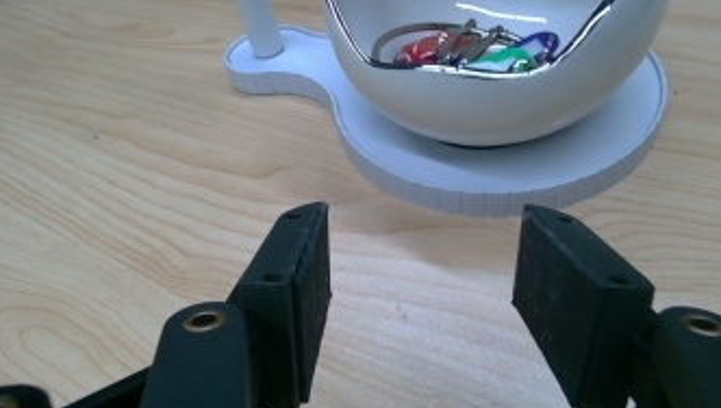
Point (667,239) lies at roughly 18.0 centimetres from the camera.
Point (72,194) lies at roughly 27.0 centimetres from the camera.
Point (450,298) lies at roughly 18.2 centimetres from the camera.
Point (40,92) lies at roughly 35.7 centimetres from the camera.
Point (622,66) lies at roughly 16.2 centimetres from the camera.
